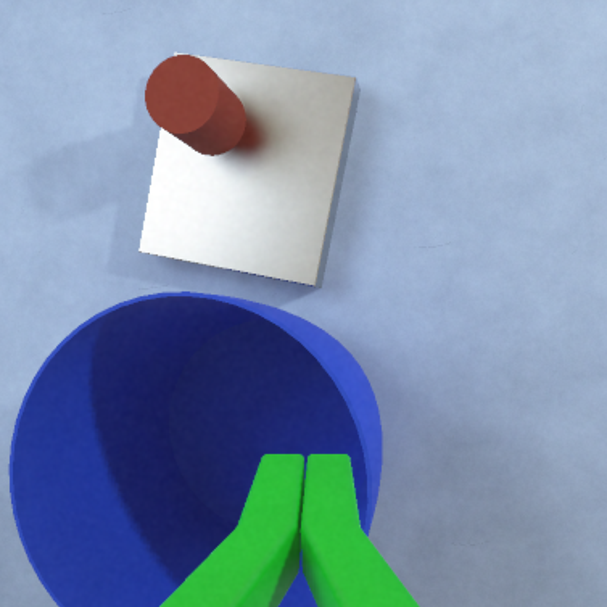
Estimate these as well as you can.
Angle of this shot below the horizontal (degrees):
77
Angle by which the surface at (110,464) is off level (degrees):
85
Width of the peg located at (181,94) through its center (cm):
3.5
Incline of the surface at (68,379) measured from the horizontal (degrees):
89
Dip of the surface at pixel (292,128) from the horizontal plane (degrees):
0
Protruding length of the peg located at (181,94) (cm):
3.8
